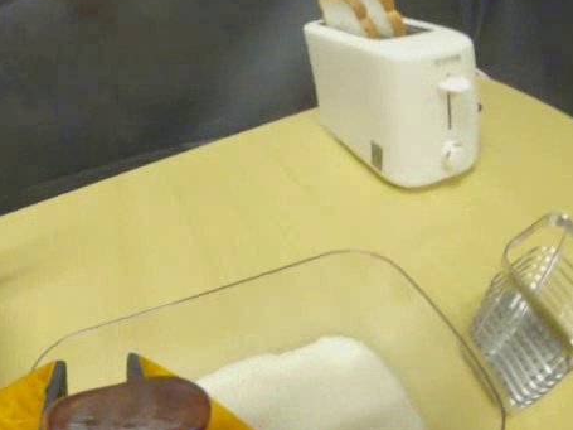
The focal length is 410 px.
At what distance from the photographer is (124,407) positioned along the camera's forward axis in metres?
0.08

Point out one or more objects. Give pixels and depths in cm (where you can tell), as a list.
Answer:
- wooden spoon (126,424): 7.1 cm
- clear rice tray (465,399)
- table (249,209): 47.7 cm
- chopstick holder (548,309)

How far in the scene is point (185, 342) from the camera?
0.33 metres

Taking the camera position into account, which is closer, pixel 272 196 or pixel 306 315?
pixel 306 315

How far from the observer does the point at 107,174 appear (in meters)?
0.66

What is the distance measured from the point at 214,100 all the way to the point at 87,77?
216 millimetres

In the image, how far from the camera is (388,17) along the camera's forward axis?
416mm

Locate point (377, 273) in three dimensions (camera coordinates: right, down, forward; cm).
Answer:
(8.9, 5.8, 37.4)

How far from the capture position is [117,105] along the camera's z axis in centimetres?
60.1

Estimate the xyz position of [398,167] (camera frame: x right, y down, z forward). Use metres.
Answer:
(0.125, -0.054, 0.427)

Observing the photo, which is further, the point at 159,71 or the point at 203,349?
the point at 159,71

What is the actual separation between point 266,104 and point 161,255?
390 millimetres

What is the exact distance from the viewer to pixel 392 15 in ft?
1.36

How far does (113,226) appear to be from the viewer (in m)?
0.48

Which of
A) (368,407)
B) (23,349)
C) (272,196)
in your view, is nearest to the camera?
(368,407)

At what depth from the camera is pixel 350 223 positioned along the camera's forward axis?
434mm

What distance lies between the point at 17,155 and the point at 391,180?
1.946ft

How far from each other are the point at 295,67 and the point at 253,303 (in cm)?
48.5
